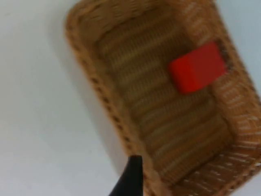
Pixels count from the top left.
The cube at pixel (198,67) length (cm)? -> About 7.1 centimetres
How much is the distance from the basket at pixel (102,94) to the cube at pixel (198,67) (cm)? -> About 12.6 centimetres
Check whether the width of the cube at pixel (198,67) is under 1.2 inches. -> No
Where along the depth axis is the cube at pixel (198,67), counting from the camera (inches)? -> About 12.6 inches
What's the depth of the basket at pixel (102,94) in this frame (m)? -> About 0.301 metres
